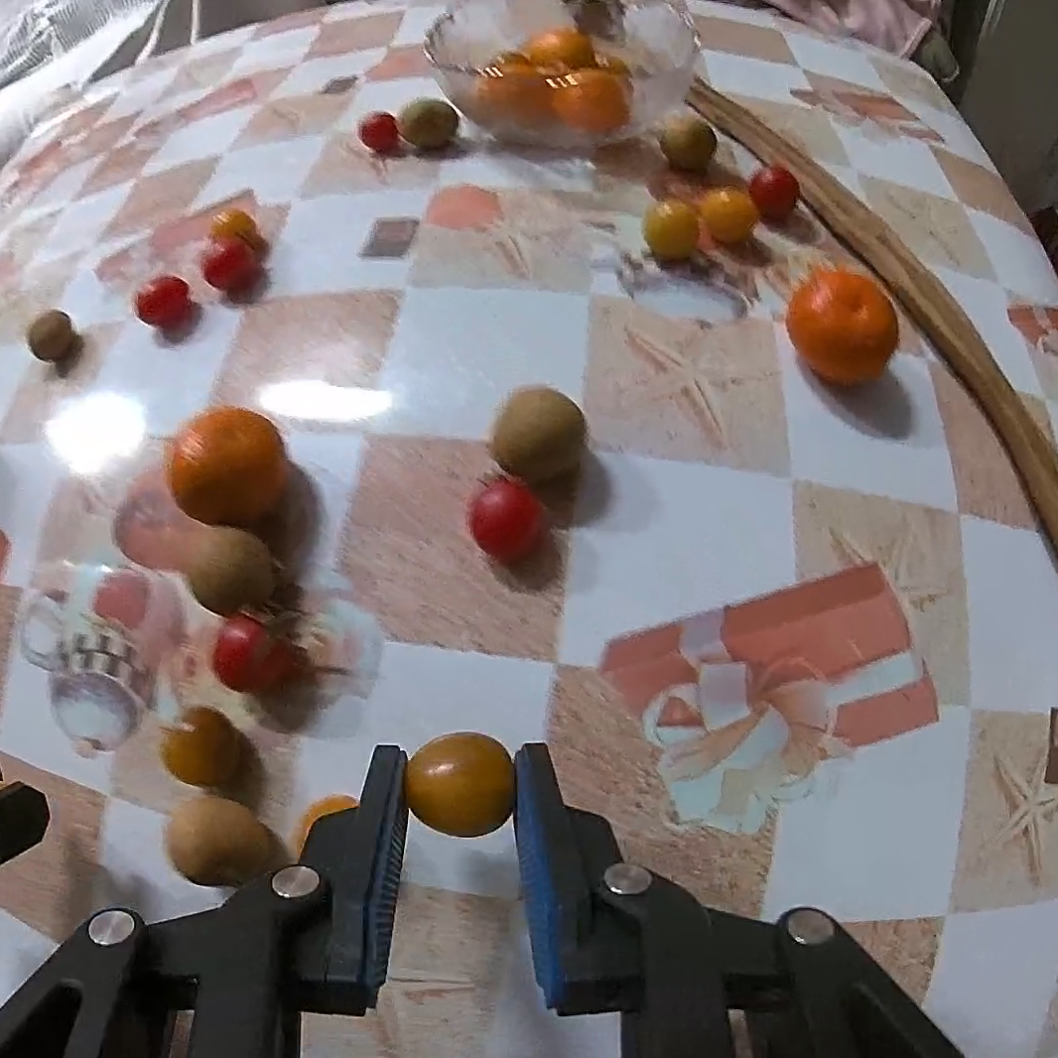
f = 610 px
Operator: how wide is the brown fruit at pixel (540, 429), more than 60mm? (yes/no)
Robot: no
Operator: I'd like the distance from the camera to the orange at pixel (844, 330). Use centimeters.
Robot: Somewhere near 14.2cm.
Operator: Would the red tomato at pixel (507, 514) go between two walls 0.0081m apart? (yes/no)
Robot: no
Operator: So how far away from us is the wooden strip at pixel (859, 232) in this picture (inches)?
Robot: The camera is 6.6in from the wooden strip at pixel (859, 232).
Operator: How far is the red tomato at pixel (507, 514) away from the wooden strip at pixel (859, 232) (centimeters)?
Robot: I get 19.3cm.
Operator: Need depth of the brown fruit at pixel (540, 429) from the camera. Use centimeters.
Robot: The brown fruit at pixel (540, 429) sits about 15.3cm away.
